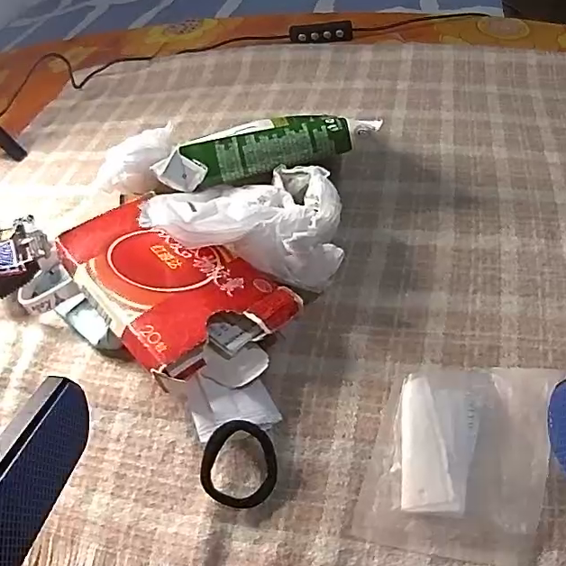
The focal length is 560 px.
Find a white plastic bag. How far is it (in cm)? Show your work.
Location: (282, 226)
Opposite edges: (167, 234), (337, 227)
Size in the image = √((337 − 167)² + (234 − 227)²) = 170 px
Real size ≈ 9.1 cm
Depth = focal length × real size ÷ size in the image = 560 × 9.1 ÷ 170 = 30.0 cm
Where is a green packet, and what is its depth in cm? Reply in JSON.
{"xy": [251, 149], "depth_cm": 33.3}
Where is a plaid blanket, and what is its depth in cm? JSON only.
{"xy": [543, 210], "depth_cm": 34.7}
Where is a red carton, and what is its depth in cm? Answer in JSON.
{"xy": [161, 291], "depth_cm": 28.2}
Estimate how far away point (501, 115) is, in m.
0.43
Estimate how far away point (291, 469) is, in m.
0.24
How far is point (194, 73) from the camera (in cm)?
53.8
